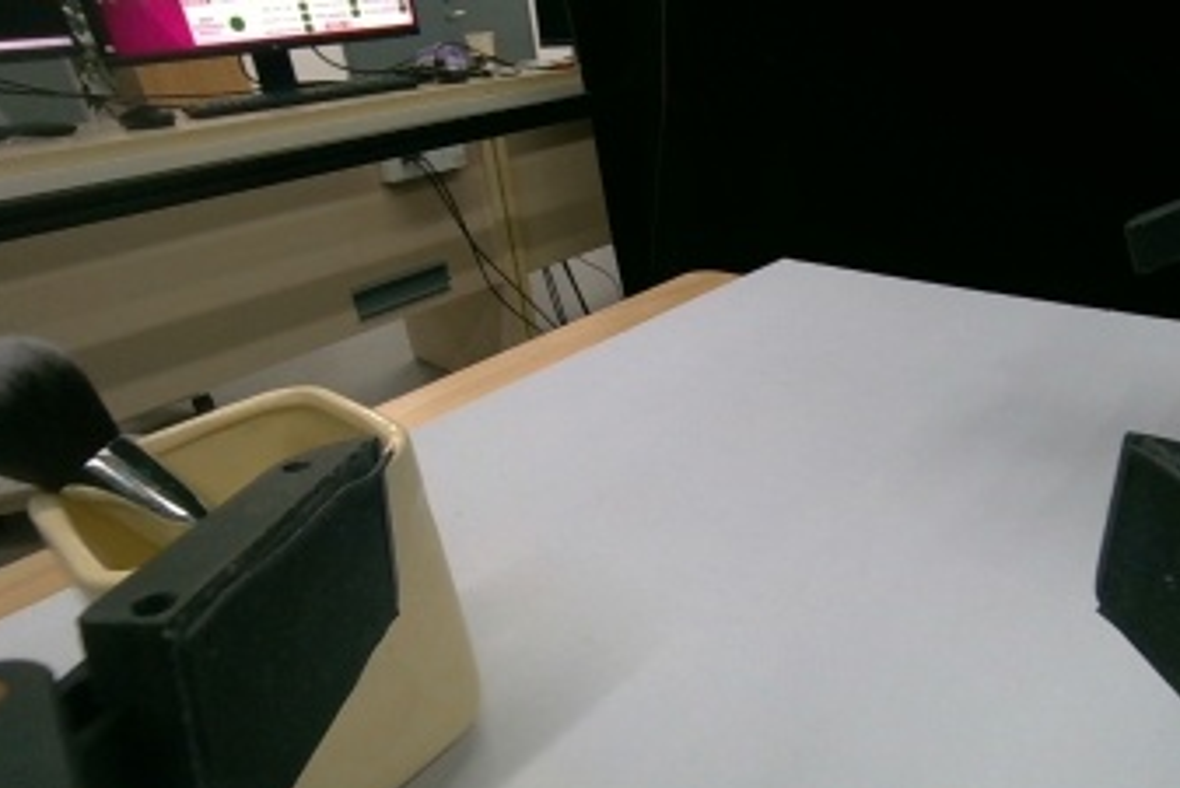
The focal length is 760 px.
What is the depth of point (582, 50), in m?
1.361
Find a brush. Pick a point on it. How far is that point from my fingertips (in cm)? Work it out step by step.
Where the fingertips would meet: pixel (727, 470), depth ≈ 11.4 cm
Brush: pixel (15, 415), depth ≈ 18.7 cm
Forward = object depth − fingertip depth = 18.7 − 11.4 = 7.3 cm
Right of the fingertips ≈ -17.0 cm
Down from the fingertips ≈ -0.9 cm
Total distance = √(forward² + right² + down²) = √(7.3² + (-17.0)² + (-0.9)²) = 18.5 cm
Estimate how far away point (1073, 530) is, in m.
0.316
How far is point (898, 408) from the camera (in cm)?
42.3
